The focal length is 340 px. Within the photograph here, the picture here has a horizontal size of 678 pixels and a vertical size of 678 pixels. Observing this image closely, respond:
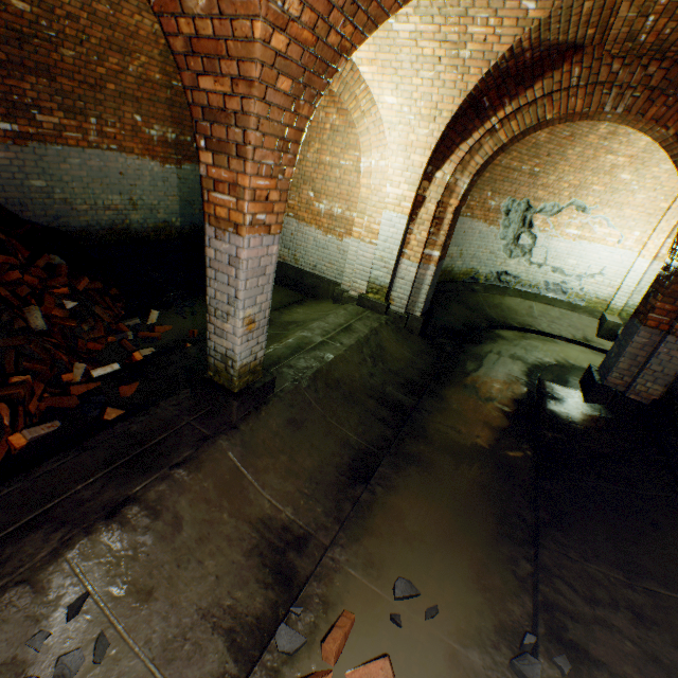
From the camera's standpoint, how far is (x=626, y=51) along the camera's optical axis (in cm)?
404

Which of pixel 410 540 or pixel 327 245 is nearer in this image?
pixel 410 540

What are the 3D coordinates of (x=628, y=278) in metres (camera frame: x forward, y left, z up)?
(8.79, -7.51, 1.58)

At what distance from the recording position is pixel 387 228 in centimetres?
618

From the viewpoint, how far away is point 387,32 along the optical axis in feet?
14.2

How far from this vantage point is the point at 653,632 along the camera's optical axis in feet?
8.57

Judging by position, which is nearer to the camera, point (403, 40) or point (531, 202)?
point (403, 40)

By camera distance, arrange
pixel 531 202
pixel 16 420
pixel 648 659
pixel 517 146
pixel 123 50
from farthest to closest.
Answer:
pixel 531 202 → pixel 517 146 → pixel 123 50 → pixel 16 420 → pixel 648 659

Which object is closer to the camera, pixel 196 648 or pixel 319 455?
pixel 196 648

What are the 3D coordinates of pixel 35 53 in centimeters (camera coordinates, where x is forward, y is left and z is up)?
(468, 419, 394)

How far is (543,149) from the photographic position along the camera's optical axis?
25.0ft

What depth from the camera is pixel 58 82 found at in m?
5.05

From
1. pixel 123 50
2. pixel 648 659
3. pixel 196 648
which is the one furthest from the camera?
pixel 123 50

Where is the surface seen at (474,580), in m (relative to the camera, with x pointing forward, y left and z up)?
(2.94, -1.17, -2.09)

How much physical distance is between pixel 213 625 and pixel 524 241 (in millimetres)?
10232

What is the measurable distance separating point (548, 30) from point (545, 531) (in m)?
5.36

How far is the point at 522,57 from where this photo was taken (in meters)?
4.25

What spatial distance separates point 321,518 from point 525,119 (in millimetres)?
5920

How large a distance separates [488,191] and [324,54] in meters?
7.07

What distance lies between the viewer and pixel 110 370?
438 centimetres

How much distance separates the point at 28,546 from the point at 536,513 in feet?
14.3

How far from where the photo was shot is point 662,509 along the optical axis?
358cm

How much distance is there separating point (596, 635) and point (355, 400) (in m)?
2.99
